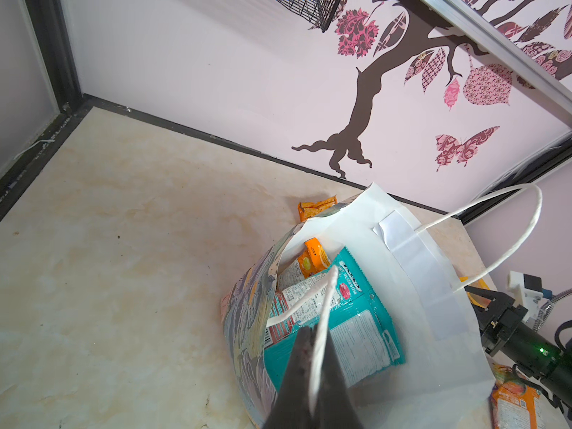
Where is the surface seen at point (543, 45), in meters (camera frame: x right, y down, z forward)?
(0.545, -0.334, 0.435)

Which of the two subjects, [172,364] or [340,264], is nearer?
[340,264]

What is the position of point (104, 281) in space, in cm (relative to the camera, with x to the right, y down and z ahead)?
(-24.3, 8.4, 35.7)

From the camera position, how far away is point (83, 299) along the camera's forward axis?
33.9 centimetres

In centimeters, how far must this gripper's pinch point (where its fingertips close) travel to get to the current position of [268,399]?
11.1

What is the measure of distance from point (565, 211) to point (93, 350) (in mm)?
1091

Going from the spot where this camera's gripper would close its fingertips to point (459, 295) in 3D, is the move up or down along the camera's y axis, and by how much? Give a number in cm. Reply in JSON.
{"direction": "down", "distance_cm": 2.5}

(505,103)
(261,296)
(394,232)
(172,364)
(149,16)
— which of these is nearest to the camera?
(261,296)

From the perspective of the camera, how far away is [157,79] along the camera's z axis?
503 mm

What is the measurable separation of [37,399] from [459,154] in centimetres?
94.7

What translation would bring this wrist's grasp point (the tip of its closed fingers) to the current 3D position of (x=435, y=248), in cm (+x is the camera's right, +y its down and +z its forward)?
(14.5, -1.5, 13.6)

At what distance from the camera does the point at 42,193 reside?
0.387 meters

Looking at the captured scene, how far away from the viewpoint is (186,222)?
44.1 cm

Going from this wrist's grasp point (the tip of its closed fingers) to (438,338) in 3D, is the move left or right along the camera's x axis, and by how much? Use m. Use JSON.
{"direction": "right", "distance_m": 0.143}

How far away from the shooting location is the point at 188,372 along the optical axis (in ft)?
1.101

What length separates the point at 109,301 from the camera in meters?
0.346

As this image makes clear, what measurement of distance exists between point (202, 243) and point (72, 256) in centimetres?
16.4

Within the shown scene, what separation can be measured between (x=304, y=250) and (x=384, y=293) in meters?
0.119

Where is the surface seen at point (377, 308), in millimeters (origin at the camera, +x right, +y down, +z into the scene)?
(111, 105, 282)

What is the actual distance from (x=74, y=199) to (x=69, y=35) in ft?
0.903

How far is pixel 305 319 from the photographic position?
27.0 cm

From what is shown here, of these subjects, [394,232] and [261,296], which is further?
[394,232]

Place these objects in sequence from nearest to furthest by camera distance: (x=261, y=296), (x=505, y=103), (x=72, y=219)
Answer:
(x=261, y=296), (x=72, y=219), (x=505, y=103)

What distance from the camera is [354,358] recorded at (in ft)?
0.847

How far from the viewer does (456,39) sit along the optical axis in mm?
441

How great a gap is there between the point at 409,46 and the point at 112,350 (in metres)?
0.679
